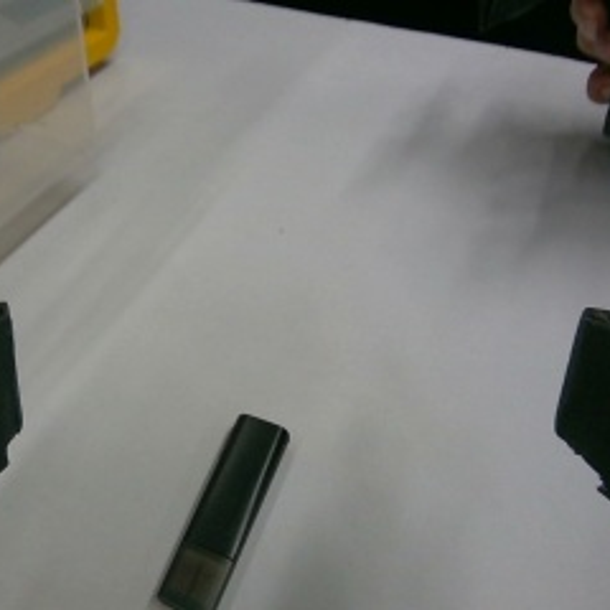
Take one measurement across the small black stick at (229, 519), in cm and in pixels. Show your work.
Real size ≈ 1.7 cm
Edges: (196, 504), (249, 528)
Apparent size = sqrt((249 - 196)^2 + (528 - 504)^2) = 58 px
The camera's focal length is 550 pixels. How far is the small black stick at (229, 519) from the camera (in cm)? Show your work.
Distance from the camera = focal length * real size / apparent size = 550 * 1.7 / 58 = 16.1 cm
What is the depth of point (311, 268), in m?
0.244
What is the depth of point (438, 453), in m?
0.182
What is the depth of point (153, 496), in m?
0.169
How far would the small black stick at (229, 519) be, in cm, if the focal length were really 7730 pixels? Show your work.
Distance from the camera = focal length * real size / apparent size = 7730 * 1.7 / 58 = 226.6 cm
